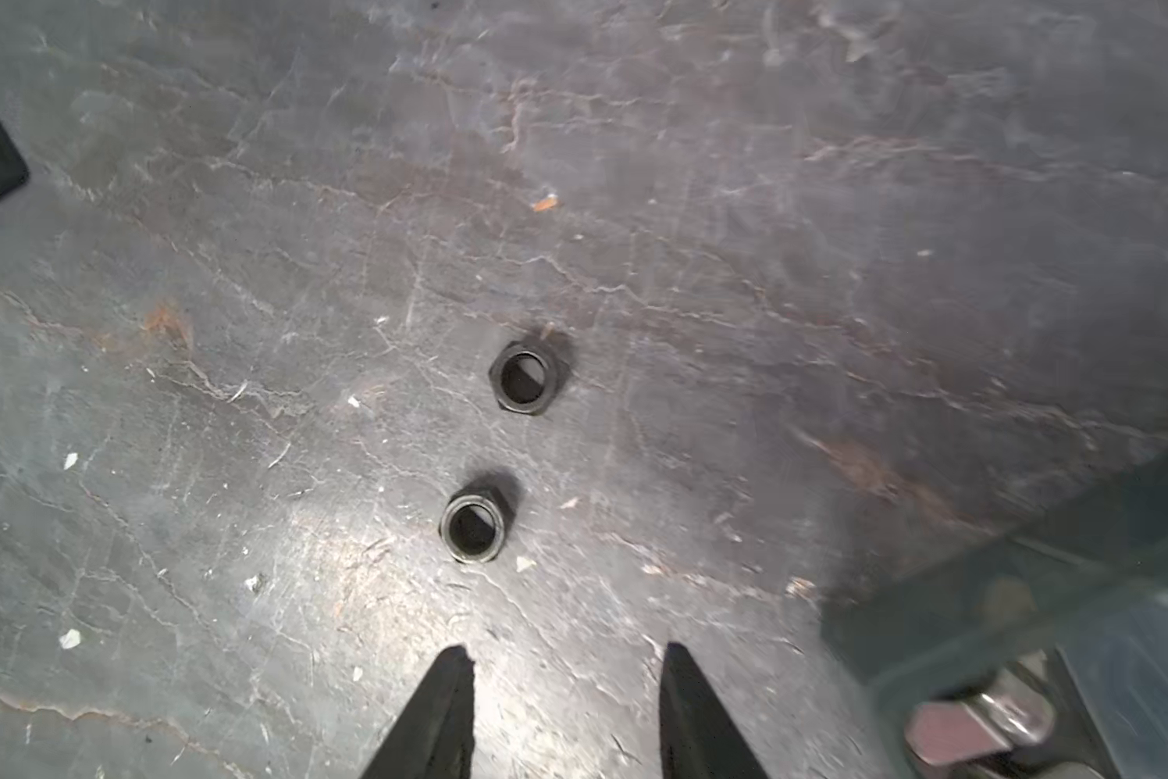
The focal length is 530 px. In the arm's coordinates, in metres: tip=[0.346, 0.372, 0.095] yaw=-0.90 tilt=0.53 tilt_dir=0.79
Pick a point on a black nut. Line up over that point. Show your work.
Black nut: pixel (478, 513)
Spot straight below the gripper: (586, 570)
Gap right in the picture ≈ -0.035 m
Gap up in the picture ≈ 0.017 m
Picture right, in the arm's axes = (cos(yaw), sin(yaw)) = (cos(-0.90), sin(-0.90)) = (0.622, -0.783)
Picture up, in the arm's axes = (-sin(yaw), cos(yaw)) = (0.783, 0.622)
Move = gap right × picture right + gap up × picture up = -0.035 × (0.622, -0.783) + 0.017 × (0.783, 0.622) = (-0.008, 0.038) m
New position = tip + move = (0.346, 0.372) + (-0.008, 0.038) = (0.338, 0.410) m
Distance to move = √((-0.008)² + 0.038²) = 0.039 m
Lined up already (within 0.02 m)? 0.039 ≥ 0.02, so no
